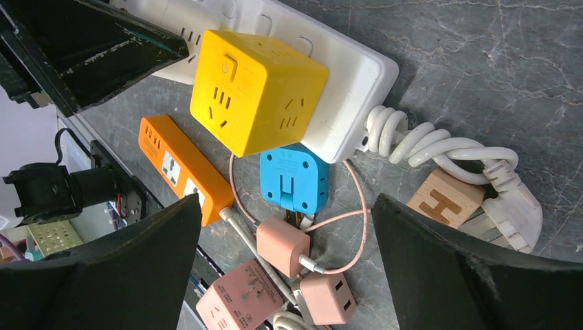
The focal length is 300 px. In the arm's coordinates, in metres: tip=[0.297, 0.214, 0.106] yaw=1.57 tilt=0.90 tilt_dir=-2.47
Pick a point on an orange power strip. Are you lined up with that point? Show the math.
Orange power strip: pixel (191, 175)
Going straight down, the gripper lands at: (368, 164)
Error right in the image: about -0.191 m
Error up in the image: about -0.034 m
Image right, in the arm's axes = (cos(yaw), sin(yaw)) = (cos(1.57), sin(1.57)) = (0.001, 1.000)
Image up, in the arm's axes = (-sin(yaw), cos(yaw)) = (-1.000, 0.001)
Move = error right * image right + error up * image up = -0.191 * (0.001, 1.000) + (-0.034) * (-1.000, 0.001) = (0.034, -0.191) m
New position = tip + move = (0.297, 0.214) + (0.034, -0.191) = (0.331, 0.023) m
Length of the move = sqrt(0.034^2 + (-0.191)^2) = 0.194 m
Lined up (within 0.02 m)? 0.194 >= 0.02, so no
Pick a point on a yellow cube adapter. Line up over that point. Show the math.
Yellow cube adapter: pixel (260, 82)
Going straight down, the gripper lands at: (368, 164)
Error right in the image: about -0.024 m
Error up in the image: about 0.058 m
Image right, in the arm's axes = (cos(yaw), sin(yaw)) = (cos(1.57), sin(1.57)) = (0.001, 1.000)
Image up, in the arm's axes = (-sin(yaw), cos(yaw)) = (-1.000, 0.001)
Move = error right * image right + error up * image up = -0.024 * (0.001, 1.000) + 0.058 * (-1.000, 0.001) = (-0.058, -0.024) m
New position = tip + move = (0.297, 0.214) + (-0.058, -0.024) = (0.239, 0.190) m
Length of the move = sqrt((-0.058)^2 + (-0.024)^2) = 0.063 m
Already lined up (within 0.02 m)? 0.063 >= 0.02, so no
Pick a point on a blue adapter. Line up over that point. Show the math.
Blue adapter: pixel (292, 168)
Going straight down, the gripper lands at: (368, 164)
Error right in the image: about -0.062 m
Error up in the image: about -0.010 m
Image right, in the arm's axes = (cos(yaw), sin(yaw)) = (cos(1.57), sin(1.57)) = (0.001, 1.000)
Image up, in the arm's axes = (-sin(yaw), cos(yaw)) = (-1.000, 0.001)
Move = error right * image right + error up * image up = -0.062 * (0.001, 1.000) + (-0.010) * (-1.000, 0.001) = (0.010, -0.062) m
New position = tip + move = (0.297, 0.214) + (0.010, -0.062) = (0.307, 0.152) m
Length of the move = sqrt(0.010^2 + (-0.062)^2) = 0.063 m
Already lined up (within 0.02 m)? 0.063 >= 0.02, so no
